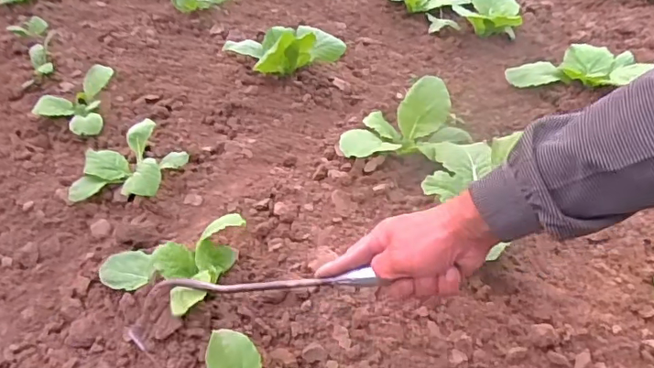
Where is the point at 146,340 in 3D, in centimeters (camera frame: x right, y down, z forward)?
(-18.7, 16.2, 54.3)

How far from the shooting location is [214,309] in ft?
1.928

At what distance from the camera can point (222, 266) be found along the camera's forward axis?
61.6 cm

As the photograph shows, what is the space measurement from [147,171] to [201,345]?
0.284m

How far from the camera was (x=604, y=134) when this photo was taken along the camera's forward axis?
38.1cm

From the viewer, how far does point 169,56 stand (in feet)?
3.668

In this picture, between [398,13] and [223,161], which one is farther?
[398,13]

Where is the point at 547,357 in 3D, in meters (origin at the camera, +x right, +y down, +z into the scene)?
(0.219, 0.173, 0.523)

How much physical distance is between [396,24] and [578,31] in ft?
1.248

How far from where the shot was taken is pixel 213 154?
833 millimetres

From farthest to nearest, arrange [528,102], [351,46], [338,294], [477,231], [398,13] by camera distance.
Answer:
1. [398,13]
2. [351,46]
3. [528,102]
4. [338,294]
5. [477,231]

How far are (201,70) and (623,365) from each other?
87.3cm

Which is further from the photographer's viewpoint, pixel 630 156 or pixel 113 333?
pixel 113 333

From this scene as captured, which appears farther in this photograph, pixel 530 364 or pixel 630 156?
pixel 530 364

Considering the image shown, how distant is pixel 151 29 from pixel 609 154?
3.606ft

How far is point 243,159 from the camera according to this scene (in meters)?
0.817

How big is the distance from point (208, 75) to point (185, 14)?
288 millimetres

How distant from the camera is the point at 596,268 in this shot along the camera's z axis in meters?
0.612

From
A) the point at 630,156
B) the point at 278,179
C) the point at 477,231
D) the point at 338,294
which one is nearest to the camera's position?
the point at 630,156

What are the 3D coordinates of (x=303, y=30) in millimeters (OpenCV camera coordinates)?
(-44, -291, 998)

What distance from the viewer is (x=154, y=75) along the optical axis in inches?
41.55

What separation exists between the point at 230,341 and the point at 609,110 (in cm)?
36.6

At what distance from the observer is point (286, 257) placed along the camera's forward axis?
64.8 cm
